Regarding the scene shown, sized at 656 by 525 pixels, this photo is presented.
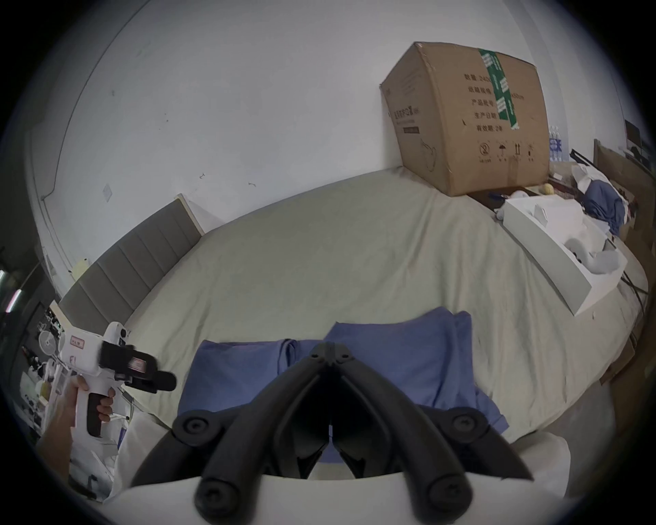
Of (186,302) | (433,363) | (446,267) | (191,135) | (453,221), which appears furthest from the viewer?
(191,135)

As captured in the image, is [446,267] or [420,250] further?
[420,250]

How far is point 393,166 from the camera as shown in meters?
1.022

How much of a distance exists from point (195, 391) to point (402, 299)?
374 mm

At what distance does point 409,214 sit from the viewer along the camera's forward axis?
0.491 meters

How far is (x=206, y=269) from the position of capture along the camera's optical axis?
666mm

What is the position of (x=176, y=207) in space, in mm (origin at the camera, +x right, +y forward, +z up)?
(-1101, 1097, 403)

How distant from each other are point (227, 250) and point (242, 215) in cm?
61.2

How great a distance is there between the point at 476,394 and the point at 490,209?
0.483 m

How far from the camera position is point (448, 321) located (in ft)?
0.633

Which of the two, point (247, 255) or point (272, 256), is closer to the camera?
point (272, 256)

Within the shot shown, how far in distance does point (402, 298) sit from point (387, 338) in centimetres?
8.9

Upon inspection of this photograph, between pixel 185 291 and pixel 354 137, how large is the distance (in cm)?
111.0

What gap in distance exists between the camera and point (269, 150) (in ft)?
3.305

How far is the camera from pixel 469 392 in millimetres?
129

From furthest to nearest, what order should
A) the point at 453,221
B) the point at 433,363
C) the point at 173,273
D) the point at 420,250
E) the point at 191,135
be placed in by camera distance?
the point at 191,135, the point at 173,273, the point at 453,221, the point at 420,250, the point at 433,363

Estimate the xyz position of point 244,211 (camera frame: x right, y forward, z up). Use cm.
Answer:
(-58.2, 125.2, 35.7)

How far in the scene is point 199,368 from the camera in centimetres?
26.6

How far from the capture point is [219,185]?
1.141 m

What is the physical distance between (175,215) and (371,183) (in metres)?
1.308

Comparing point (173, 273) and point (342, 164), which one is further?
point (342, 164)

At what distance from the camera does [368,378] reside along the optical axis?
64 mm

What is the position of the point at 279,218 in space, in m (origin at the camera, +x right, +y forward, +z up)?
(-0.215, 0.838, 0.196)
